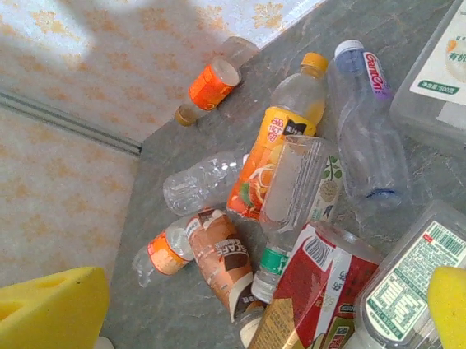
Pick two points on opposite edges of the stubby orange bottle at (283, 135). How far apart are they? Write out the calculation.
Real size ≈ 20.1 cm
Edge pixels: (249, 217), (318, 54)
Size in the image = √((318 - 249)² + (217 - 54)²) = 177 px
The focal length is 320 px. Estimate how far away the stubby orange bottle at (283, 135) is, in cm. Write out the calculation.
Distance = focal length · real size / size in the image = 320 · 20.1 / 177 = 36.3 cm
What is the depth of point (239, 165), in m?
0.413
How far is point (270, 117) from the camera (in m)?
0.360
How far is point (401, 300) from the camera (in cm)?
19.6
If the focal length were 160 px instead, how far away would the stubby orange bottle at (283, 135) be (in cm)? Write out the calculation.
Distance = focal length · real size / size in the image = 160 · 20.1 / 177 = 18.2 cm
